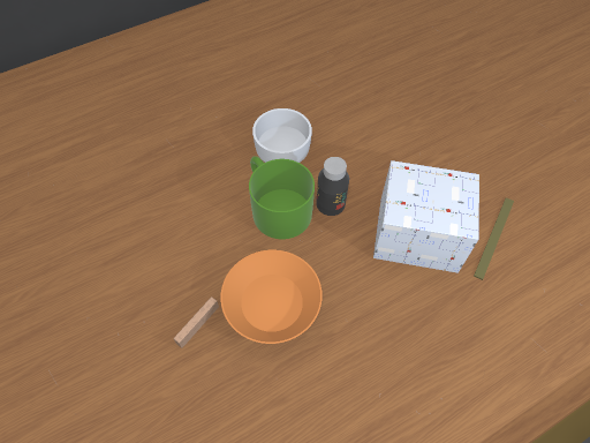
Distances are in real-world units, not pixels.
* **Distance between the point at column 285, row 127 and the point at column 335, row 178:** 7.5 inches
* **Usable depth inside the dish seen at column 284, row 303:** 1.0 inches
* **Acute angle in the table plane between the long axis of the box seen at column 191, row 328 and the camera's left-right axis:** 53°
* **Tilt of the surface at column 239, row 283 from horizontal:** 48°
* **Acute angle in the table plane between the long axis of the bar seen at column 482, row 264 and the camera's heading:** 28°
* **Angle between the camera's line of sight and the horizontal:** 58°
